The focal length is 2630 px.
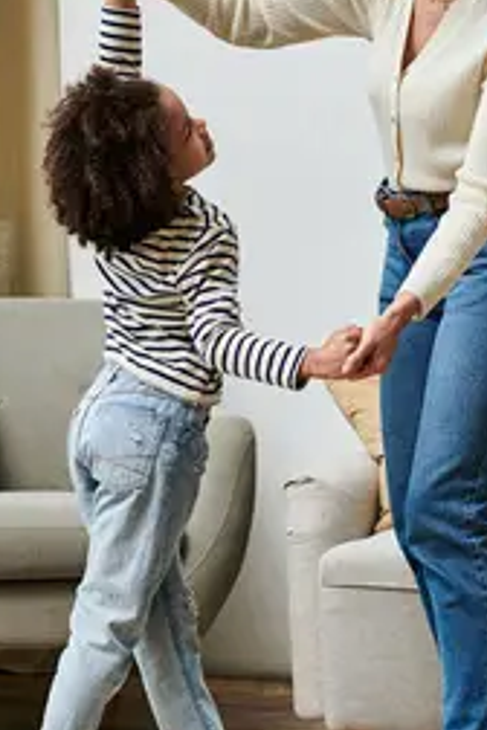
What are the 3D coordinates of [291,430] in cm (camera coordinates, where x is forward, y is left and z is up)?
(504, -9, -12)

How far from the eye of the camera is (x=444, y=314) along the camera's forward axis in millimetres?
3500

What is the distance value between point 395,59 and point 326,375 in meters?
0.52

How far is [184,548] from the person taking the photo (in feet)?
14.3

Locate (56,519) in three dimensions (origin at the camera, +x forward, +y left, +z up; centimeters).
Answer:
(420, 30, -25)

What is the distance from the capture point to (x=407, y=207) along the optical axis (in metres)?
3.51

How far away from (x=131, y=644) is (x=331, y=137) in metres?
1.76

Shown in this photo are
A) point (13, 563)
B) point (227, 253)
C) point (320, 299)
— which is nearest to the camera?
point (227, 253)

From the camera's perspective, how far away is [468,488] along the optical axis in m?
3.48

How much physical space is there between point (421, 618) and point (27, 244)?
1573 millimetres

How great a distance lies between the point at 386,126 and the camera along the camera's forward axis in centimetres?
350

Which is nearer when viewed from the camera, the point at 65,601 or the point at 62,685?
the point at 62,685

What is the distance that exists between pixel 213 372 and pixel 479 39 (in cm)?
55

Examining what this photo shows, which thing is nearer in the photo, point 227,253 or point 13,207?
point 227,253

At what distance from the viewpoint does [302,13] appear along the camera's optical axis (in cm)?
367

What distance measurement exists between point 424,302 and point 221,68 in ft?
6.12

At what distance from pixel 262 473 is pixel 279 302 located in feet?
1.11

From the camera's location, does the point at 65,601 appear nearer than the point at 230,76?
Yes

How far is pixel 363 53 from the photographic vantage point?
493 cm

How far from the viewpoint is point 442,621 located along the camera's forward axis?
3.52 metres

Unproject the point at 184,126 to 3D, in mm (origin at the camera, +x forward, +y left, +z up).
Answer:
(3316, 75, 302)

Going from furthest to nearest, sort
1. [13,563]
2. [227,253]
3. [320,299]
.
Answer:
[320,299] > [13,563] > [227,253]

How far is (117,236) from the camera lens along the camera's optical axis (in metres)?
3.30
